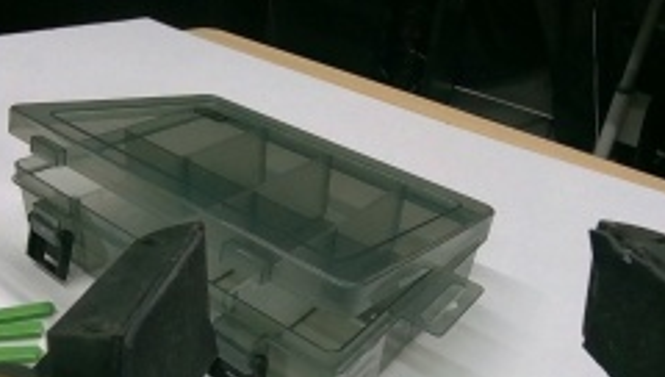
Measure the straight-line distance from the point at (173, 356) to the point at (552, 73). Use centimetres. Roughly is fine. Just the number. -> 221
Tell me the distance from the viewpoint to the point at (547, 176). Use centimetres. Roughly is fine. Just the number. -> 45
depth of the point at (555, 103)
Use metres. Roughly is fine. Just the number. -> 2.14
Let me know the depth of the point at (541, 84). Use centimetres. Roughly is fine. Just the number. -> 214
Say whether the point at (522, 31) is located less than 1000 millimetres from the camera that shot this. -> No
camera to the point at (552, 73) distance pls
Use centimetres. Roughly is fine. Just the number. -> 210
